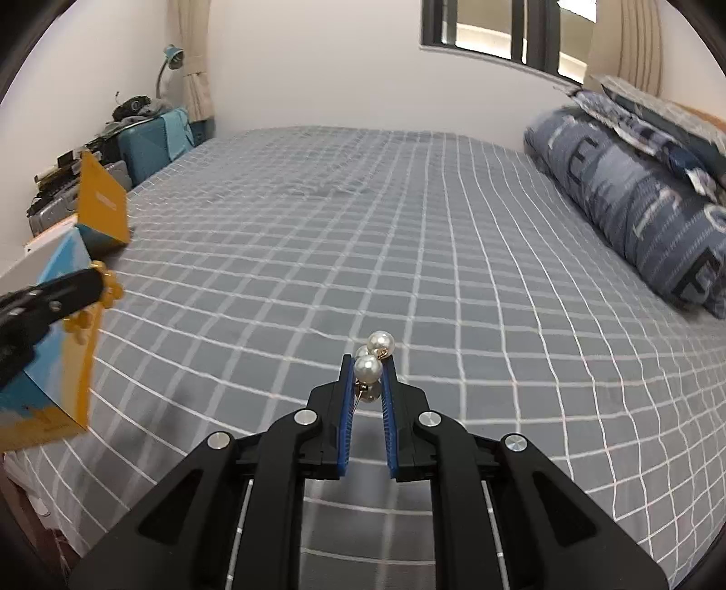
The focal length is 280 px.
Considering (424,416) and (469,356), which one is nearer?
(424,416)

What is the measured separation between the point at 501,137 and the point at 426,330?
106.3 centimetres

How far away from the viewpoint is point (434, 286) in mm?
329

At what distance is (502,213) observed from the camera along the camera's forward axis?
0.56 m

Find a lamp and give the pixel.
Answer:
(169, 59)

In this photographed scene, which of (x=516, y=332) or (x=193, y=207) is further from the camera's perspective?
(x=193, y=207)

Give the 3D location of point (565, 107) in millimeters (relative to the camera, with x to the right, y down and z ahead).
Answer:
(750, -726, 693)

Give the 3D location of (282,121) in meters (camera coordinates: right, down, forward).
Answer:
(-0.390, -0.768, 1.021)

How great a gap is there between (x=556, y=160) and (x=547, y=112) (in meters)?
0.31

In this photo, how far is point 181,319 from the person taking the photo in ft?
0.85

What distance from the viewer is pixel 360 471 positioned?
6.43 inches

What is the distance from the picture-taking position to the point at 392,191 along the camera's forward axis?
61.4 cm

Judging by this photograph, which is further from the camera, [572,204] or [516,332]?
[572,204]

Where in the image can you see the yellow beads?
[109, 290]

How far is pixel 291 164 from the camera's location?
763 millimetres

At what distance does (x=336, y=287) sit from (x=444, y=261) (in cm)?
15.9

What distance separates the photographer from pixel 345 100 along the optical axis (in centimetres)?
94.0

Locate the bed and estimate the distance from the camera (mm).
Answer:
(408,236), 435 mm

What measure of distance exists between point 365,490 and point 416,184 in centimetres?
66.0

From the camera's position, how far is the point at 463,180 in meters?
0.70
